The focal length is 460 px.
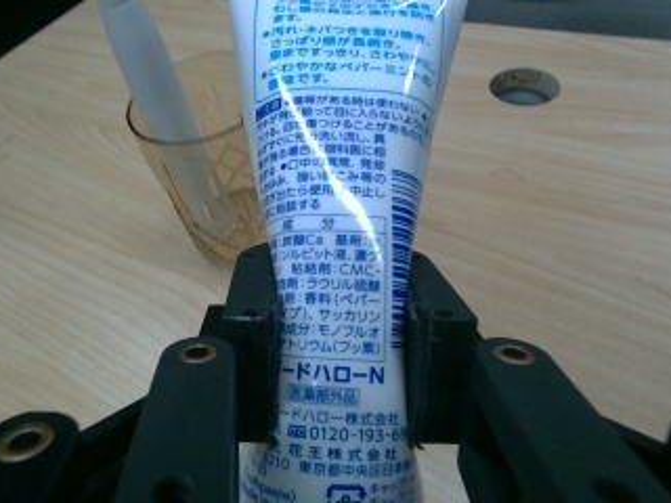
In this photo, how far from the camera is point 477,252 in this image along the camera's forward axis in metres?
0.270

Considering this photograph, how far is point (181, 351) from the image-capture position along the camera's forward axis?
6.9 centimetres

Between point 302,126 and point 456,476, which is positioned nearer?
point 302,126

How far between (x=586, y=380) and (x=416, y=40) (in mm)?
195

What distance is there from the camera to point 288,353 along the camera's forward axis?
0.267 feet

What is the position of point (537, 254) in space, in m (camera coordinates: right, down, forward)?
(0.112, 0.002, 0.266)

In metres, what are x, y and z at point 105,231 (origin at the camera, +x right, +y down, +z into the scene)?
(-0.162, -0.014, 0.306)

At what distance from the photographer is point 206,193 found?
23.5 cm

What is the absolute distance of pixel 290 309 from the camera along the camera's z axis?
83 mm

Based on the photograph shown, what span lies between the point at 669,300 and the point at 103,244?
0.331 meters

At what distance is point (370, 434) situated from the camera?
3.10 inches

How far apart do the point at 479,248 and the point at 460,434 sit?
204mm

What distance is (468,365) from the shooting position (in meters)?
0.076

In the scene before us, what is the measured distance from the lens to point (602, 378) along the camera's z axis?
22.2cm

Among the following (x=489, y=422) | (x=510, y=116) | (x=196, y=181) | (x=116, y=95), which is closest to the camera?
(x=489, y=422)

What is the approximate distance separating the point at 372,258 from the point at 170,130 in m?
0.172

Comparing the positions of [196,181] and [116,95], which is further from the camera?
[116,95]

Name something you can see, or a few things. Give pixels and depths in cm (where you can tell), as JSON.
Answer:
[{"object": "white toothbrush", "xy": [152, 95], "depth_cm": 20.4}, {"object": "amber glass cup", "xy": [206, 177]}, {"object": "white toothpaste tube", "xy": [330, 177], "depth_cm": 8.3}]
